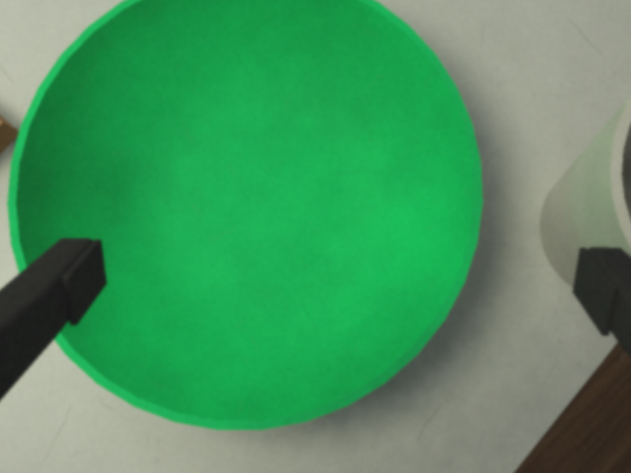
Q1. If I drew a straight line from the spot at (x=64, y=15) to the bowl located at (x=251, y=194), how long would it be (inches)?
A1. 4.5in.

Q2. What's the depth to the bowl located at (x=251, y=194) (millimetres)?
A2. 258mm.

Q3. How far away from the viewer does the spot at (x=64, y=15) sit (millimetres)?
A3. 274mm.

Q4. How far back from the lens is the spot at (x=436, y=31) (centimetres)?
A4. 26.9cm.

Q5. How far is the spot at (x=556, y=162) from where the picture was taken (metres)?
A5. 0.261m.

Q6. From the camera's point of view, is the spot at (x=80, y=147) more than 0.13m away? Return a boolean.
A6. True

